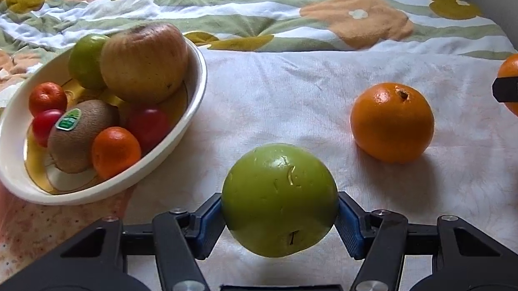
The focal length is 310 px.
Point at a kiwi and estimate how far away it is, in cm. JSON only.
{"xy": [78, 135], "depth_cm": 17.7}
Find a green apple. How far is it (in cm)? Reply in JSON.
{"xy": [279, 200], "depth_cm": 11.3}
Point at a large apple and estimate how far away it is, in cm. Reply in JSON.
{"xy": [143, 62], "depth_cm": 20.3}
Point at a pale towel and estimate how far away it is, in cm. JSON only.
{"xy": [286, 98], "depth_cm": 25.7}
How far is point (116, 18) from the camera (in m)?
0.739
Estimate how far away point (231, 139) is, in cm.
22.5
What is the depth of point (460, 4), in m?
0.804
